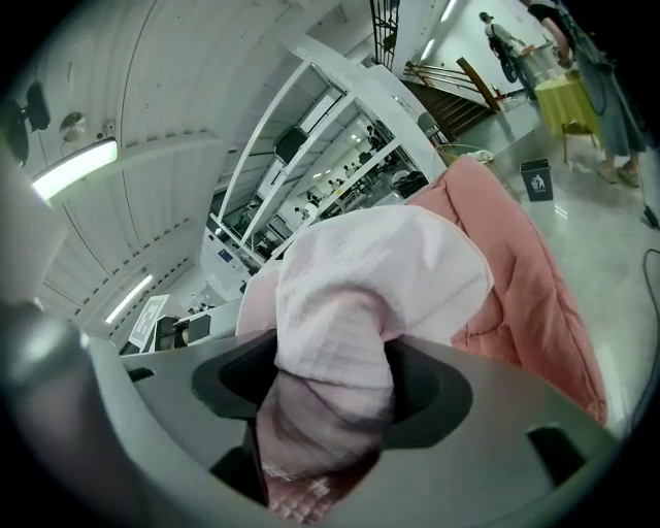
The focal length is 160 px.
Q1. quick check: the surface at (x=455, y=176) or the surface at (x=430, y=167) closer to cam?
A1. The surface at (x=455, y=176)

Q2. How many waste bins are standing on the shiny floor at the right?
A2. One

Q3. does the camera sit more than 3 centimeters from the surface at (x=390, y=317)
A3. Yes

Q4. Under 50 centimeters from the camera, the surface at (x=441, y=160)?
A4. No

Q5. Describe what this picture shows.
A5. A gripper holds a pale pink cloth beside a padded pink item in a large indoor space with a white ceiling, stairs and people in the background.

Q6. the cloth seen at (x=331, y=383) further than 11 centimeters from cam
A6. No

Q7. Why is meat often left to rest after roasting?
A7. Resting helps the meat keep more of its juices when it is cut.

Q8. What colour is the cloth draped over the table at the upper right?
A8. Yellow

